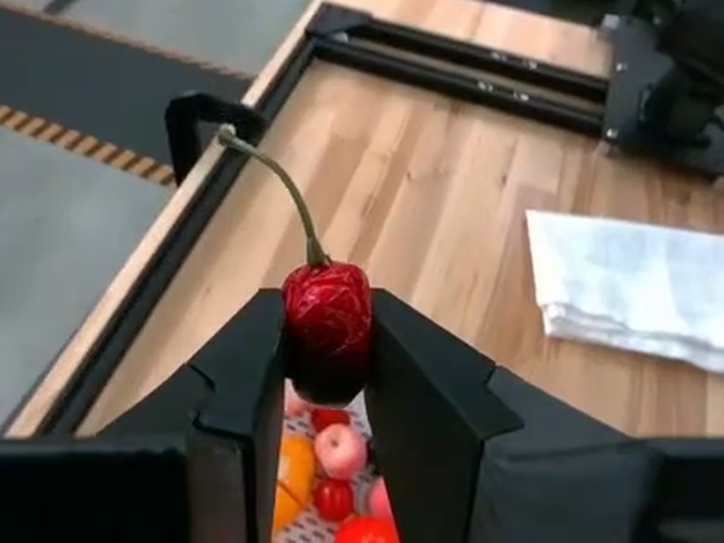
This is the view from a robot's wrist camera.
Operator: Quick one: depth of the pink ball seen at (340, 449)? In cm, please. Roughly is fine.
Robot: 38 cm
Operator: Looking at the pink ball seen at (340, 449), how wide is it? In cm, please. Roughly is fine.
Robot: 3 cm
